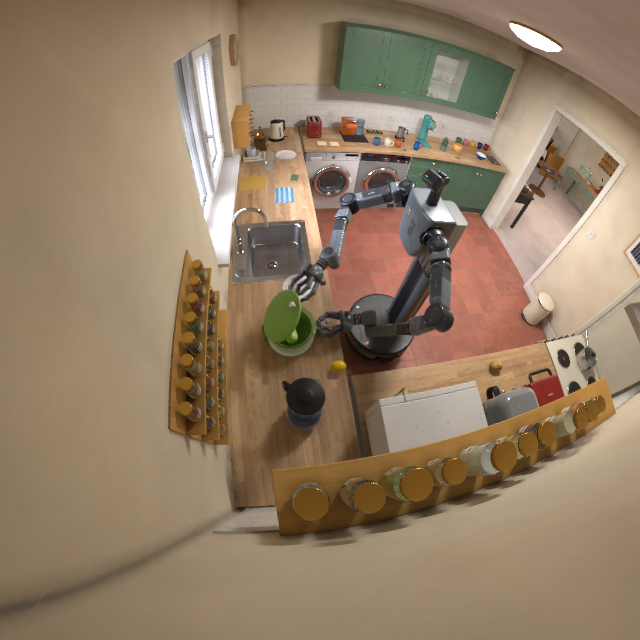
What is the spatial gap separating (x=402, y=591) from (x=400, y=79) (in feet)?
11.436

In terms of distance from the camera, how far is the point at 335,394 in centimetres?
142.8

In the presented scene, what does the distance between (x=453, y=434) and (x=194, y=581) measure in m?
1.091

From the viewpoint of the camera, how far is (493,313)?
2.871m

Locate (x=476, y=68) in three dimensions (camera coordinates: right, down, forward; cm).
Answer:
(168.9, -271.4, 196.7)

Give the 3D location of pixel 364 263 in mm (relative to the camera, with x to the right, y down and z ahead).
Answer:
(478, -607, 3057)

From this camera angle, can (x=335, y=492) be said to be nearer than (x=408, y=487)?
No

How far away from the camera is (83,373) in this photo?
33.9 cm

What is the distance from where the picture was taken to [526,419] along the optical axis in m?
0.792

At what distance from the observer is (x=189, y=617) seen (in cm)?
17.9

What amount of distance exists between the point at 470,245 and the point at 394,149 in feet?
5.230

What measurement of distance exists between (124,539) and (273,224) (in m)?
1.981

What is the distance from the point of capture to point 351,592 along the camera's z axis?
0.831ft

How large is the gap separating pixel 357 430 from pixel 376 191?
1.329 m

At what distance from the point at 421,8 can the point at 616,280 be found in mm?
3345

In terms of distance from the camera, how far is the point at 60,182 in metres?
0.271

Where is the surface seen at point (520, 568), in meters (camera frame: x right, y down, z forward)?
(0.226, 0.280, 0.184)

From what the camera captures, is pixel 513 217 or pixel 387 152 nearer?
pixel 387 152

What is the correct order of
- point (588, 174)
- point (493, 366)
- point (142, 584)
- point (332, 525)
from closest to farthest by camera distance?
point (142, 584) → point (332, 525) → point (493, 366) → point (588, 174)

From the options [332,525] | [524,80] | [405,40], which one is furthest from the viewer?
[524,80]

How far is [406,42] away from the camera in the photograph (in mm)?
1802

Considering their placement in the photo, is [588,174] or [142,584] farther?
[588,174]

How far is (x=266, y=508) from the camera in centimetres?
111.5
